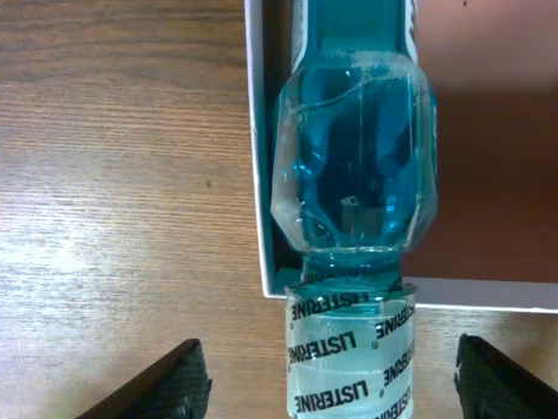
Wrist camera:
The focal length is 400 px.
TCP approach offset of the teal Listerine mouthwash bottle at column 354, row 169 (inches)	0.3
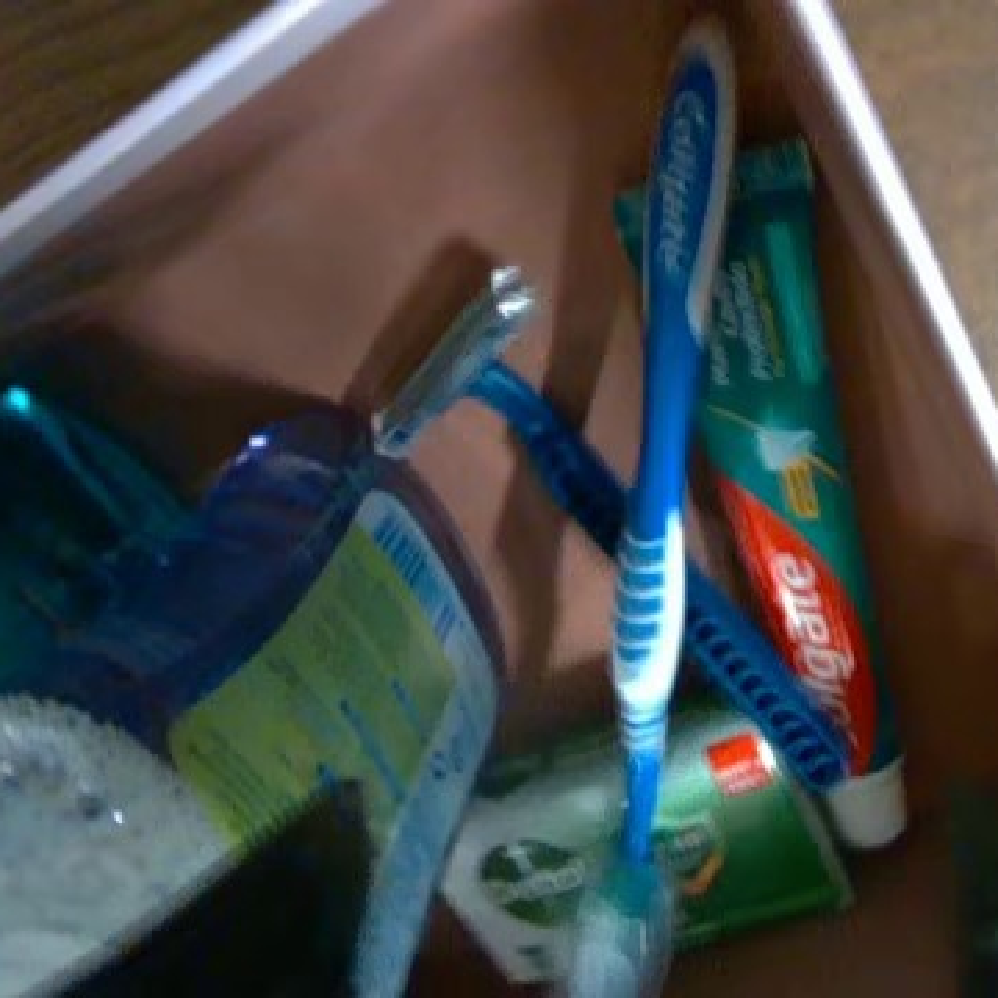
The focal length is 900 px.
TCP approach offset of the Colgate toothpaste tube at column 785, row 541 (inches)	3.2
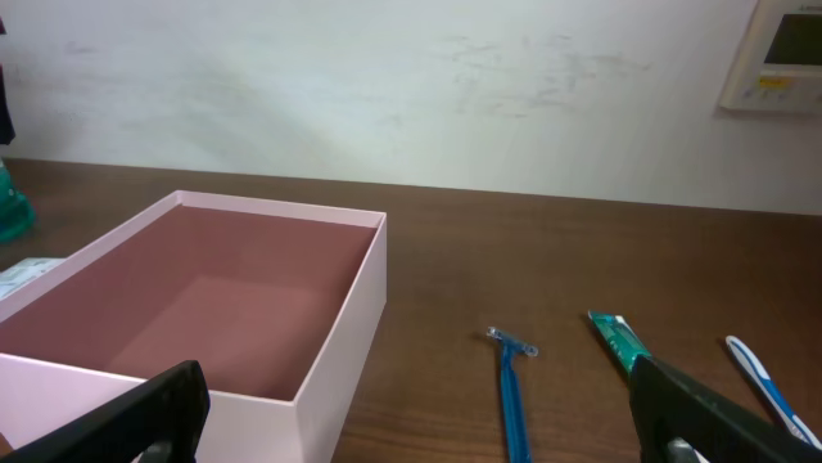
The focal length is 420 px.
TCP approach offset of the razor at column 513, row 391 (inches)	6.1
